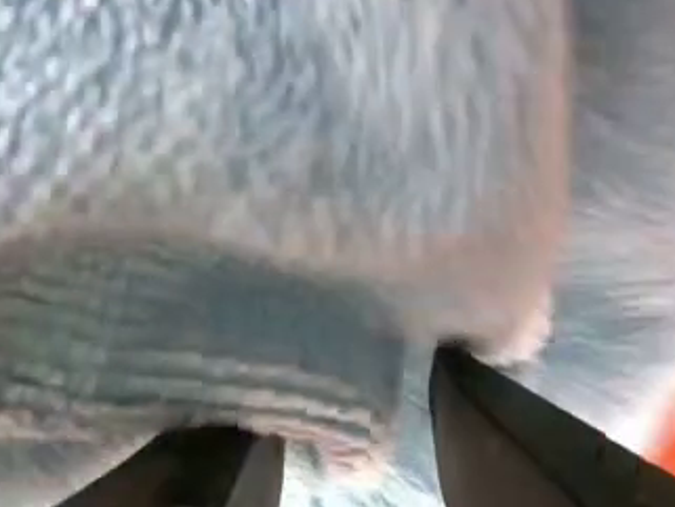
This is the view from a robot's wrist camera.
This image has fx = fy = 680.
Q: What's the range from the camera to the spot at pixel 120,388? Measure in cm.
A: Roughly 8.1 centimetres.
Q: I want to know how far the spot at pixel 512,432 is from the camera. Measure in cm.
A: Roughly 7.5 centimetres.
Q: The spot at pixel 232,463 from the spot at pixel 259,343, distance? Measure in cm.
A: Roughly 2.2 centimetres.
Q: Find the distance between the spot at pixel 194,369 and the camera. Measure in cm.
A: Roughly 8.3 centimetres.
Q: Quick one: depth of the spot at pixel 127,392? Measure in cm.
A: Roughly 8.1 centimetres.
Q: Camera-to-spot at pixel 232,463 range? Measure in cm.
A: Roughly 6.6 centimetres.
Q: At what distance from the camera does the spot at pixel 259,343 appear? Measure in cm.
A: Roughly 8.5 centimetres.
